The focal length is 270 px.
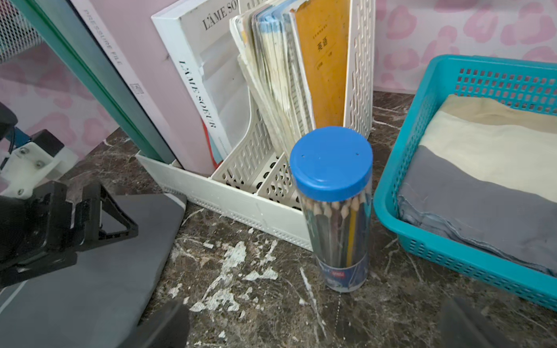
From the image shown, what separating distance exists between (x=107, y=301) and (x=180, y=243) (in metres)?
0.111

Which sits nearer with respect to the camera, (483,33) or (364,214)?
(364,214)

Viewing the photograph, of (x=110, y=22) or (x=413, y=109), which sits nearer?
(x=110, y=22)

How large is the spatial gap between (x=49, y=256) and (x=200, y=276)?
0.573ft

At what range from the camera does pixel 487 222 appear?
29.6 centimetres

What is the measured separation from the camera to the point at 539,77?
0.366m

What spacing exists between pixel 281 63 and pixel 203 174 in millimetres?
236

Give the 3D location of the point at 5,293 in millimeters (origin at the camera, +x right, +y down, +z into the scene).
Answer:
(-394, 161, 449)

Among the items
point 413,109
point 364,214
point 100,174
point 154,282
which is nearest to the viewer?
point 364,214

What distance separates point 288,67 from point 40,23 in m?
0.278

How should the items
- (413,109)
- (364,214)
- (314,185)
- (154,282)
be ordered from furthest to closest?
1. (154,282)
2. (413,109)
3. (364,214)
4. (314,185)

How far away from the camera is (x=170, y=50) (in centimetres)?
33.9

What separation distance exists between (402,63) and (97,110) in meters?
0.730

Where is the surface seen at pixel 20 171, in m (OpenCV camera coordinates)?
(-0.244, -0.003, 0.288)

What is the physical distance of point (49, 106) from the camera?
0.628 metres

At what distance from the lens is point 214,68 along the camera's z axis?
0.350 m

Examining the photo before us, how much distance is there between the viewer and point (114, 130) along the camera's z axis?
751 millimetres

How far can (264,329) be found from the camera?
34.1cm

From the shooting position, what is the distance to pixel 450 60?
42.4 centimetres

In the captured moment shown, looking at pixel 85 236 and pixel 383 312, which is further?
pixel 383 312

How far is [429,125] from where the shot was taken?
0.401 metres

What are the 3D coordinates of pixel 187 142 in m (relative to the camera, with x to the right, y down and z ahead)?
(-0.129, -0.044, 0.407)

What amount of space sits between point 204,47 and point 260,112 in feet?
0.462
